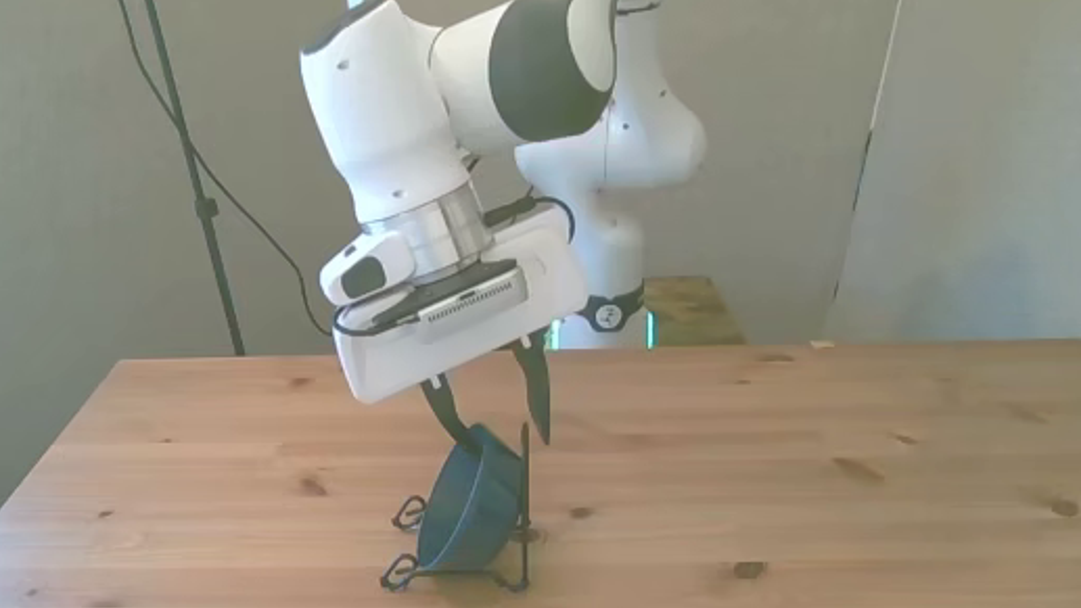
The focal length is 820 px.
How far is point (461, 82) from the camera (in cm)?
57.0
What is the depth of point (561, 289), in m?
0.632
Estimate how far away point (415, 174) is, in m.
0.555
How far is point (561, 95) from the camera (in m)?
0.543
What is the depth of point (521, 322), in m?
0.633
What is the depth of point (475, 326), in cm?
62.5
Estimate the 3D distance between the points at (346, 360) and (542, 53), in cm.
25.0
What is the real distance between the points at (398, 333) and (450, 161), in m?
0.129
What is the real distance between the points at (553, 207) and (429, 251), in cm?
11.4
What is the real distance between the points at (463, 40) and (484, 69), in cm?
3.3
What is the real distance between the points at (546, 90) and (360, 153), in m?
0.130
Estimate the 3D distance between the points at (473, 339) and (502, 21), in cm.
22.1
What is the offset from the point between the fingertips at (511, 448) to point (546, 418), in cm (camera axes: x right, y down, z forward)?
2.9, -2.5, -1.3
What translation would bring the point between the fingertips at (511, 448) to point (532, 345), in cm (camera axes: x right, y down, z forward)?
1.5, -8.3, -3.8
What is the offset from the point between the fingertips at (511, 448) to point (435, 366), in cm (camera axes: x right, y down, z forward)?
-6.0, -6.5, -5.9
